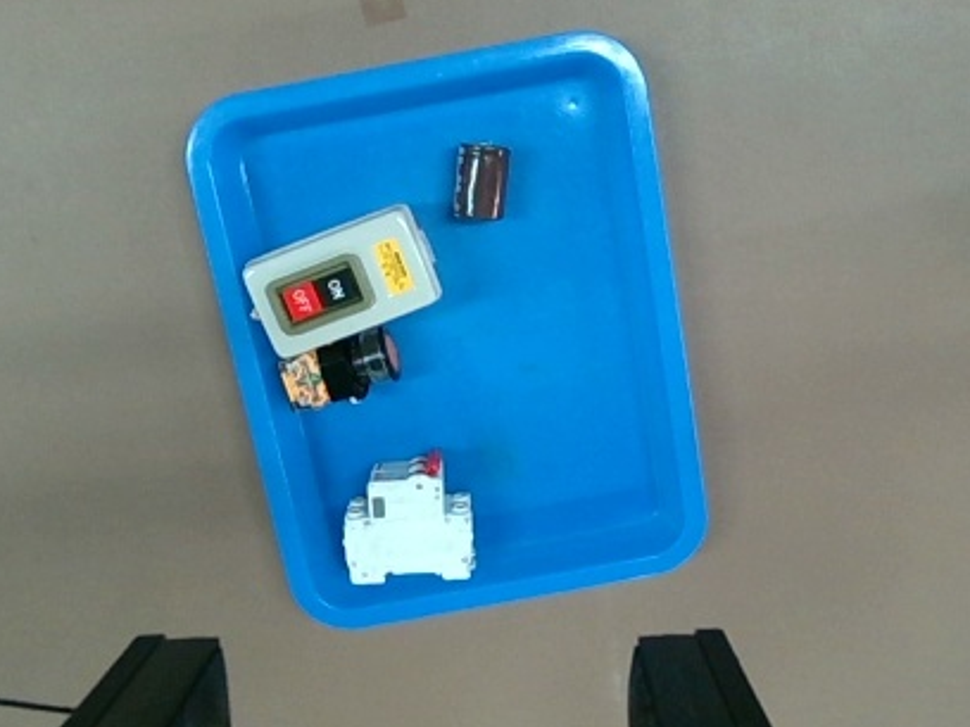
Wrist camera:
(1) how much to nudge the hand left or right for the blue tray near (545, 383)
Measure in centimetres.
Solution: Probably 4.6 cm to the right.
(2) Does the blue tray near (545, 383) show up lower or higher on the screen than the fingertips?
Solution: In the picture, the blue tray near (545, 383) appears higher than the fingertips.
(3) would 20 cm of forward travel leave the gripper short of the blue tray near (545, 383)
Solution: Yes.
